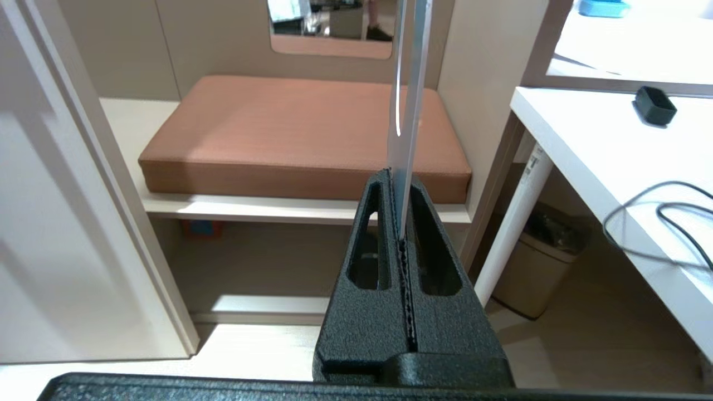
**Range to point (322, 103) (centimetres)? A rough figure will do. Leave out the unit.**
92

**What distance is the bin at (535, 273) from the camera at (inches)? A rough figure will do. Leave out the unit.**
38

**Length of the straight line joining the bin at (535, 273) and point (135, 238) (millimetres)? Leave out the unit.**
944

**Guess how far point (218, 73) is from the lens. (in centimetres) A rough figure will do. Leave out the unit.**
104

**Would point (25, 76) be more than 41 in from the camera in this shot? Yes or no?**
no

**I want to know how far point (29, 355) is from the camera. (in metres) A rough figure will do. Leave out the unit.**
0.86

